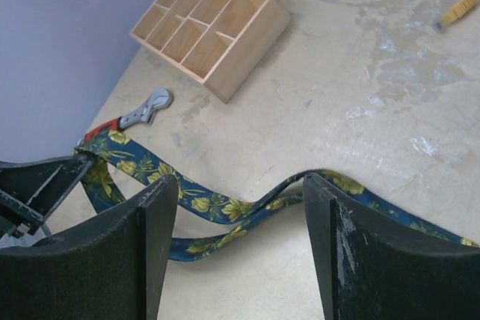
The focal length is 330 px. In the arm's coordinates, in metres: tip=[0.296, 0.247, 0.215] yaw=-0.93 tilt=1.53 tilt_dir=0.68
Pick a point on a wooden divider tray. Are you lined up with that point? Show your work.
Wooden divider tray: at (211, 25)
Spot straight below the gripper: (364, 271)
Gap right in the picture ≈ -0.128 m
Gap up in the picture ≈ 0.356 m
Picture right, in the arm's axes = (cos(yaw), sin(yaw)) = (cos(-0.93), sin(-0.93)) = (0.598, -0.802)
Picture up, in the arm's axes = (-sin(yaw), cos(yaw)) = (0.802, 0.598)
Move = gap right * picture right + gap up * picture up = -0.128 * (0.598, -0.802) + 0.356 * (0.802, 0.598) = (0.209, 0.316) m
Target = tip + move = (0.296, 0.247) + (0.209, 0.316) = (0.505, 0.563) m
Length of the move = sqrt(0.209^2 + 0.316^2) = 0.379 m
Lined up (within 0.02 m)? 0.379 >= 0.02, so no
